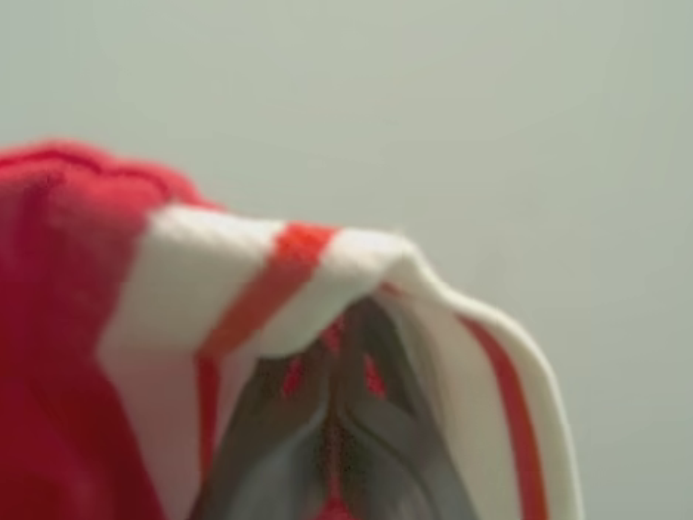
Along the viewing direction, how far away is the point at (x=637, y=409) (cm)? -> 58.2 centimeters
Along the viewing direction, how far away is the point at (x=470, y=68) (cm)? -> 55.0 centimeters
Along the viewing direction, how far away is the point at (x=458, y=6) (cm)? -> 54.2 centimeters
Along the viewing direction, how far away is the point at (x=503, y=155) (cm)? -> 56.1 centimeters
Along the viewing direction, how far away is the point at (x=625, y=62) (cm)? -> 53.4 centimeters
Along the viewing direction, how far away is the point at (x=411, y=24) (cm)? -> 55.0 centimeters
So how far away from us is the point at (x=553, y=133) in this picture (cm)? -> 55.1 centimeters
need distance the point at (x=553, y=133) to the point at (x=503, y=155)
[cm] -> 4.0 centimeters
